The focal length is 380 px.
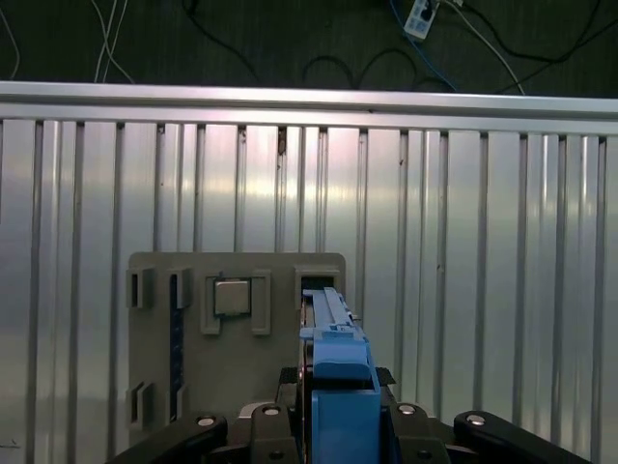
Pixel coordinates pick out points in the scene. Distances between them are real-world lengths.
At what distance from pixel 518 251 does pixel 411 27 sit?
1068 millimetres

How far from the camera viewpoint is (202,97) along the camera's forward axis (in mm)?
373

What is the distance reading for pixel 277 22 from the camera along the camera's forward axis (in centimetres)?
121.8

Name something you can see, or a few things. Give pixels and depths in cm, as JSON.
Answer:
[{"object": "tray", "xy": [237, 388], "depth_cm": 36.5}]

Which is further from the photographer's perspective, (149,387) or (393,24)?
(393,24)

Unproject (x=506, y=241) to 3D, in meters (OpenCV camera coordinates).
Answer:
(0.197, 0.003, 0.377)

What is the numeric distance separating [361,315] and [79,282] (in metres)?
0.280

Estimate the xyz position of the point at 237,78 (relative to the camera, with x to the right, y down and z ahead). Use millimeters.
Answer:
(-225, -507, 1217)

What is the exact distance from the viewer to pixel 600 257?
1.241 feet

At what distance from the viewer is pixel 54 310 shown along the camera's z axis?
0.374m

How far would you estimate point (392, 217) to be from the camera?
14.83 inches

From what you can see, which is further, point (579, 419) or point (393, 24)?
point (393, 24)

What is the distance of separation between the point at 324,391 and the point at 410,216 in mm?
281

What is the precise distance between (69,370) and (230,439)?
13.72 inches

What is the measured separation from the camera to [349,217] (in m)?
0.376

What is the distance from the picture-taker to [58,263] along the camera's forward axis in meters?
0.373

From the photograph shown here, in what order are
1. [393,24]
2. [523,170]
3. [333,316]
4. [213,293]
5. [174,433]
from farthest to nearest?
[393,24] → [523,170] → [213,293] → [333,316] → [174,433]

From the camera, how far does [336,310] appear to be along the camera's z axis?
18.1 cm
